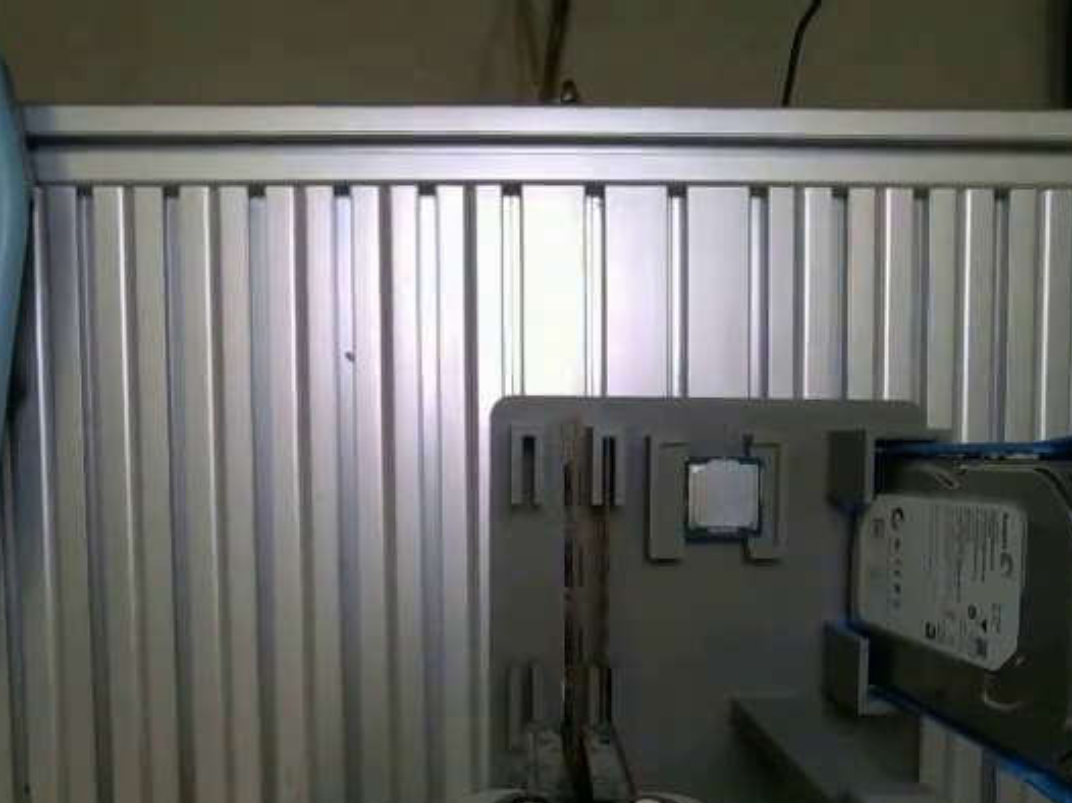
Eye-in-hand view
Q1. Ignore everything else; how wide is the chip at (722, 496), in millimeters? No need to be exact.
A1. ~33 millimeters

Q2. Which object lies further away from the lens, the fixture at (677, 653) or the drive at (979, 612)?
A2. The fixture

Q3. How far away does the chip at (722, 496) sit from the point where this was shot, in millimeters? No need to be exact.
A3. ~366 millimeters

